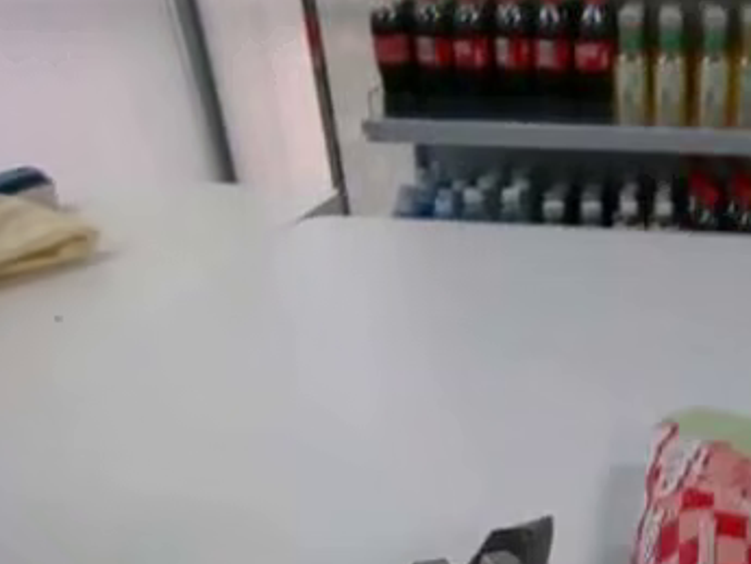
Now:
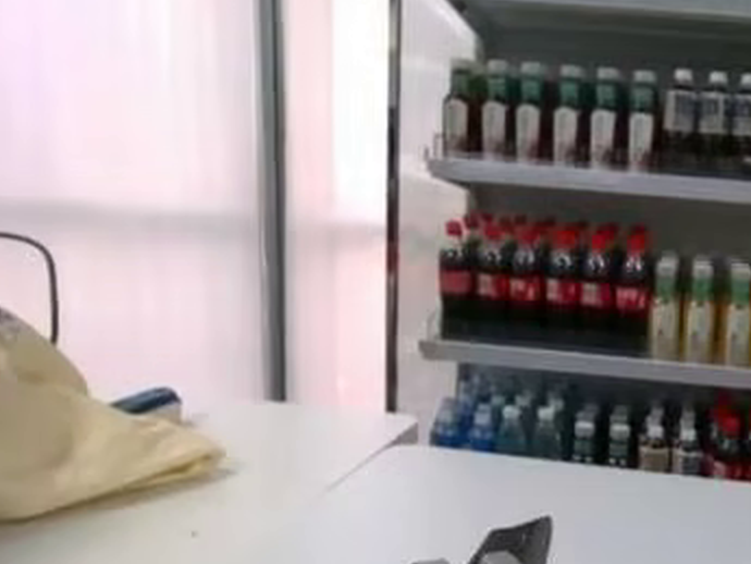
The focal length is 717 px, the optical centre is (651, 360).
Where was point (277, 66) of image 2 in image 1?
out of view
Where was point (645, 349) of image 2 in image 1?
[611, 115]
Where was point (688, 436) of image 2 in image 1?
[665, 210]
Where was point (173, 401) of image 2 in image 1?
[42, 183]
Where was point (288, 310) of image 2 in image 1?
[224, 102]
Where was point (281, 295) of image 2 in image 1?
[212, 84]
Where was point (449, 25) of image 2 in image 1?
out of view
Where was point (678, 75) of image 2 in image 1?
out of view
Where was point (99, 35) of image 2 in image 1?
out of view
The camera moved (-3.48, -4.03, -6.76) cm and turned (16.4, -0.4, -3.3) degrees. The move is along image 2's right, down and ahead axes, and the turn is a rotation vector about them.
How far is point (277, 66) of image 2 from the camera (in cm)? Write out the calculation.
Match in image 1: out of view, so can't triangulate
Estimated depth ≈ 195.7 cm
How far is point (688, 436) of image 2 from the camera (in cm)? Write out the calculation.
Match in image 1: (665, 210)
Lens distortion: small
Without the rotation = (665, 210) rotated by (-16.4, 0.4, 3.3) degrees = (672, 419)
Parallax in y = 419 - 436 = -17 px
Pixels from centre = 419 - 360 = 59 px
Depth = (focal length * move down - pixels from centre * move ahead) / parallax = (717 * (-4.03) - 59 * (-6.76)) / (-17) = (-2889.51 - (-398.84)) / (-17) = -2490.67 / (-17) = 146.5 cm
